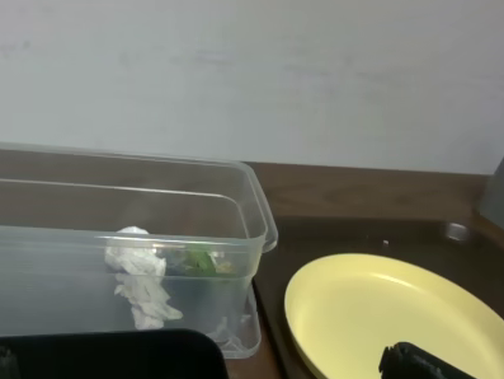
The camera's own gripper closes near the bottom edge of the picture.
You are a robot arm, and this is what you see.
> Tell me the gap between the fingertips and the plate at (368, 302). Answer in m. Round it.
The plate is 0.31m away.
